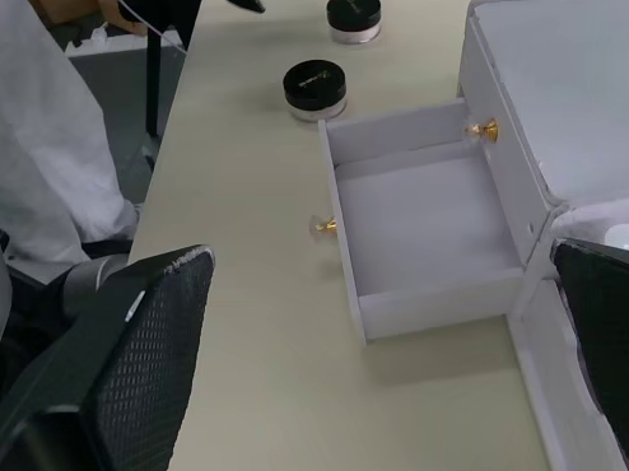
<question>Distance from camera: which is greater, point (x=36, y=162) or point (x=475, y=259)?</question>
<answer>point (x=36, y=162)</answer>
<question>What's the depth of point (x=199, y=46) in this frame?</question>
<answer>49.1 centimetres</answer>
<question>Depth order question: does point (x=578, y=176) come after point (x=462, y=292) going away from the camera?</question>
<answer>no</answer>
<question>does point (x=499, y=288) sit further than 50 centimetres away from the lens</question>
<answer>no</answer>
